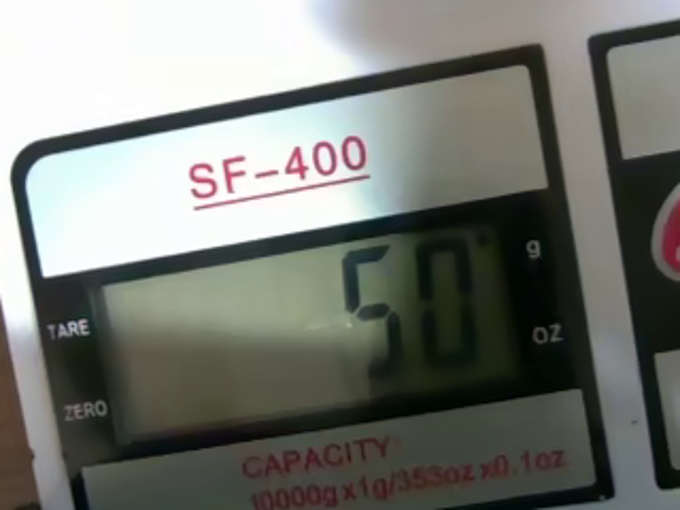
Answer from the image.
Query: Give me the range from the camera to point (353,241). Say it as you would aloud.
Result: nine centimetres
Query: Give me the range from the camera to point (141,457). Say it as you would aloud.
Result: nine centimetres
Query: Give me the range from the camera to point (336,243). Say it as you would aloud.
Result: nine centimetres
